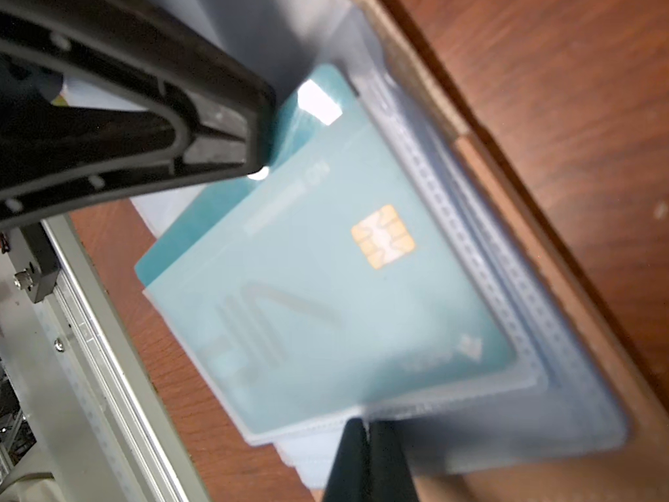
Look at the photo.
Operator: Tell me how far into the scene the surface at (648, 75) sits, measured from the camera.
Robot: Approx. 0.047 metres.
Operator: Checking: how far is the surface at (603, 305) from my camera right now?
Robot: Approx. 0.062 metres.
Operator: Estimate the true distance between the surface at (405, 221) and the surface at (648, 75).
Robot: Approx. 0.039 metres.
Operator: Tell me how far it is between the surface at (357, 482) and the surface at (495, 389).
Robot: Approx. 0.028 metres.
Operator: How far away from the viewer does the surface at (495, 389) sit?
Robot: Approx. 0.077 metres.
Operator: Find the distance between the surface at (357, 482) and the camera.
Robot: Approx. 0.081 metres.
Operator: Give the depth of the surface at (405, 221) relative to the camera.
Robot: Approx. 0.073 metres.
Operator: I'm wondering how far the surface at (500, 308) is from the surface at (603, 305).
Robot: Approx. 0.015 metres.
